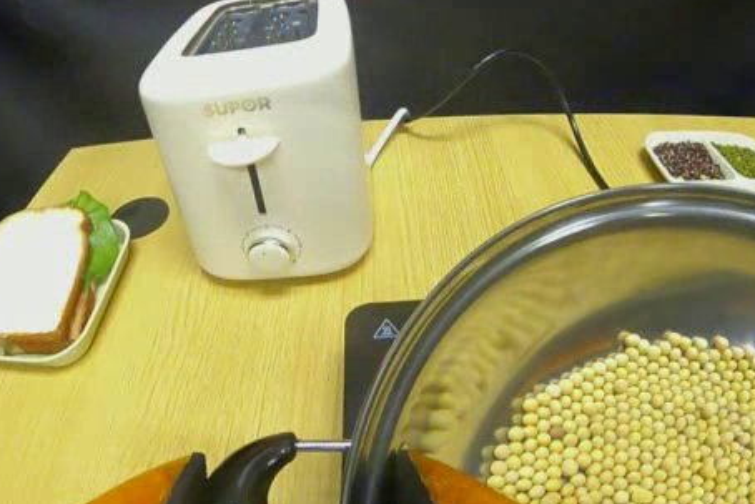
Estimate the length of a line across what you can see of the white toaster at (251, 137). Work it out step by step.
Physical span ≈ 10.4 cm
Edges: (158, 150), (360, 124)
Span in pixels = √((360 − 158)² + (150 − 124)²) = 204 px
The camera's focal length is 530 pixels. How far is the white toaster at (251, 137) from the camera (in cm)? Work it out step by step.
Depth = focal length × physical span / span in pixels = 530 × 10.4 / 204 = 27.0 cm
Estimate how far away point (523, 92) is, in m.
0.51
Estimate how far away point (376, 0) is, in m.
0.45
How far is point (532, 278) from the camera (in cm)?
18.3
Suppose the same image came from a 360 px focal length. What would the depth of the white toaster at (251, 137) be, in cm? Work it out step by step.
Depth = focal length × physical span / span in pixels = 360 × 10.4 / 204 = 18.4 cm
